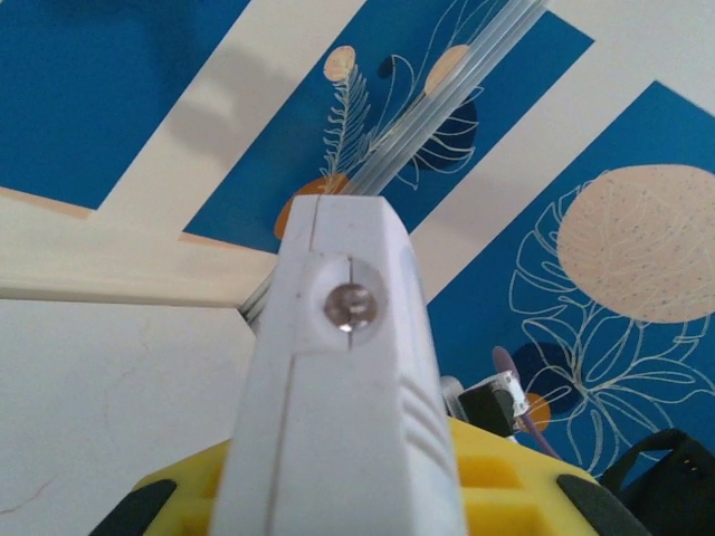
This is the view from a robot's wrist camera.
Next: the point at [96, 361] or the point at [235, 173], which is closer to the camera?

point at [96, 361]

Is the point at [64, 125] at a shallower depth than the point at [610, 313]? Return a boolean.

True

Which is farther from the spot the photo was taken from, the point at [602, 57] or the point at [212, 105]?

point at [602, 57]

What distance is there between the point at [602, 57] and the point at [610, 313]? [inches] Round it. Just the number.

16

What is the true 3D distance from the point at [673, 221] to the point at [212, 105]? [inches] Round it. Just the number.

25

